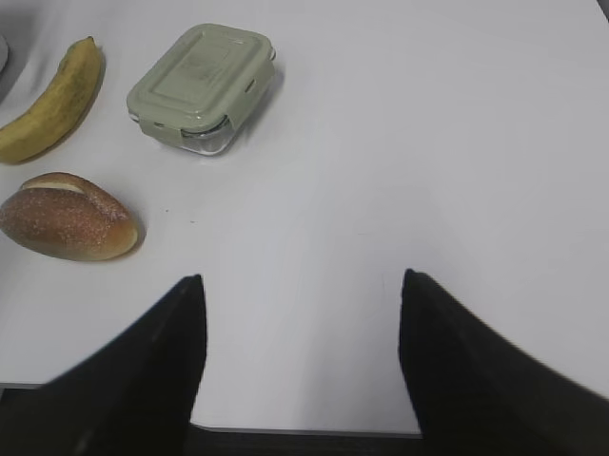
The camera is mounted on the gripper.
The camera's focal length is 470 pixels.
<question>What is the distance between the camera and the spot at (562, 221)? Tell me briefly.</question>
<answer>37.8 centimetres from the camera.</answer>
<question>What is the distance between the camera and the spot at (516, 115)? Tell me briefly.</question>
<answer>44.8 centimetres from the camera.</answer>
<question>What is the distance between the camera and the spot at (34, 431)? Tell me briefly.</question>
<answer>6.0 centimetres from the camera.</answer>
